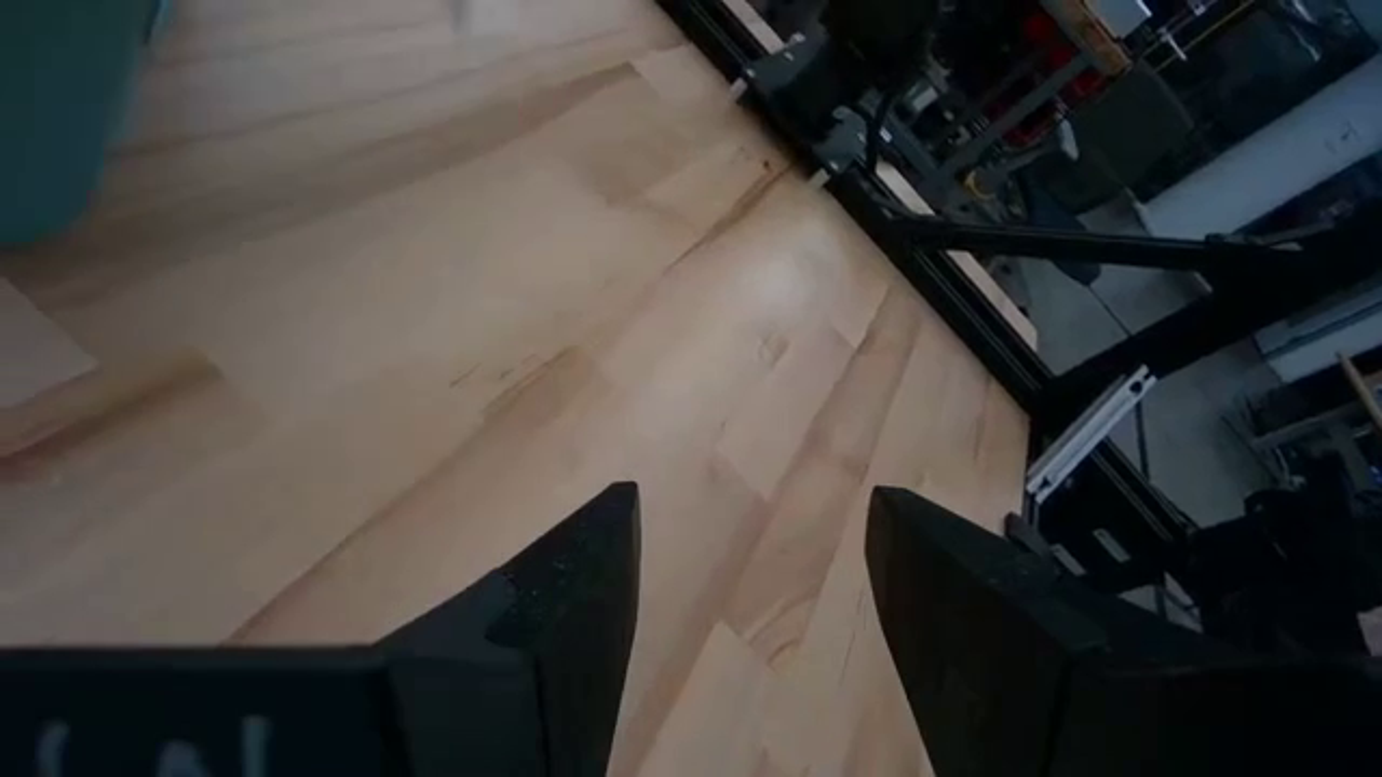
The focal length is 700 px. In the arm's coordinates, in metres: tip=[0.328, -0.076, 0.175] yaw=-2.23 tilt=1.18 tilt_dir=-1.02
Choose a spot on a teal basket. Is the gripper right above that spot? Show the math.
Teal basket: at (70, 39)
Where the gripper would land: (361, 739)
Error right in the picture ≈ -0.137 m
Error up in the picture ≈ 0.115 m
Picture right, in the arm's axes = (cos(yaw), sin(yaw)) = (cos(-2.23), sin(-2.23)) = (-0.612, -0.790)
Picture up, in the arm's axes = (-sin(yaw), cos(yaw)) = (0.790, -0.612)
Move = error right * picture right + error up * picture up = -0.137 * (-0.612, -0.790) + 0.115 * (0.790, -0.612) = (0.175, 0.038) m
Goal = tip + move = (0.328, -0.076) + (0.175, 0.038) = (0.503, -0.038) m
Length of the move = sqrt(0.175^2 + 0.038^2) = 0.179 m
Lined up (within 0.02 m)? 0.179 >= 0.02, so no
